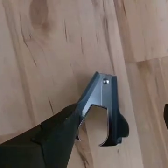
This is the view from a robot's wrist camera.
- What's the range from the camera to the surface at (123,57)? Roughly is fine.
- Estimated at 13 centimeters.
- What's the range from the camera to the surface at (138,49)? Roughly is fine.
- Estimated at 13 centimeters.
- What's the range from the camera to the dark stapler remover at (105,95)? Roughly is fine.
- Estimated at 12 centimeters.
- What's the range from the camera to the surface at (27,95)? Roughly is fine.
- Estimated at 15 centimeters.
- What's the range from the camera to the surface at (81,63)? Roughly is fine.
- Estimated at 14 centimeters.
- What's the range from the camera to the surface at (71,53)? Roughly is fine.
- Estimated at 14 centimeters.
